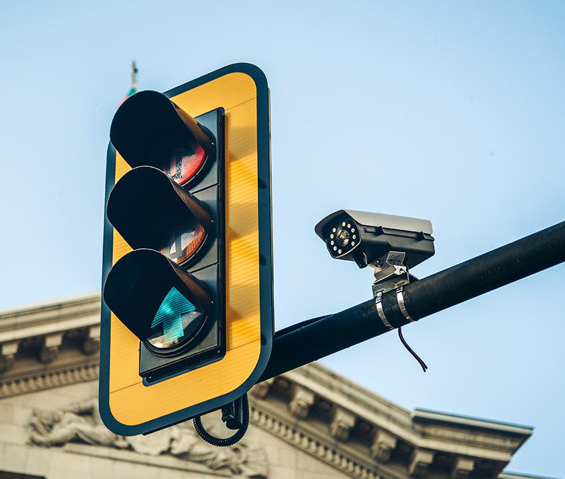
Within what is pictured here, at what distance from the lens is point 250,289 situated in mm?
3945

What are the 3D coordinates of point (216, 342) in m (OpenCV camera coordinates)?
(-0.27, 0.42, 3.86)

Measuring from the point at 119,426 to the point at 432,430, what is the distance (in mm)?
15916

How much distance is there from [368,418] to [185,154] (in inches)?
601

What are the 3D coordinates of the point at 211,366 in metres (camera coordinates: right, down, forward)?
(-0.29, 0.51, 3.88)

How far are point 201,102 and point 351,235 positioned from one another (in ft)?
3.60

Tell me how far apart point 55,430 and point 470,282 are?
1432 centimetres

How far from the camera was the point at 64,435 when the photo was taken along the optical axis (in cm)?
1683

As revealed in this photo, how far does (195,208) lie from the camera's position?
4090 mm

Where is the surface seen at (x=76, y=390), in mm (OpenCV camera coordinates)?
(-3771, 2760, 17594)

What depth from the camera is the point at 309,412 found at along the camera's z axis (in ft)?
62.8

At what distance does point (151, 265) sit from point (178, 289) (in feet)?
0.50

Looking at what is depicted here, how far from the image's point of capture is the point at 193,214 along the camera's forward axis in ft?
13.4

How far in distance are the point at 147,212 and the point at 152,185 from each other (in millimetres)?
206

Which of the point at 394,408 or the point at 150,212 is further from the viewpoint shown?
the point at 394,408

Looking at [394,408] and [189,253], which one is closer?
[189,253]

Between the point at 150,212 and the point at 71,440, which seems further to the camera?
the point at 71,440

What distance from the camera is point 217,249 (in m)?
4.05

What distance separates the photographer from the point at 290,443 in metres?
18.8

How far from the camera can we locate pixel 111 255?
4.70 metres

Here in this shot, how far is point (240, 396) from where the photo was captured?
12.5ft
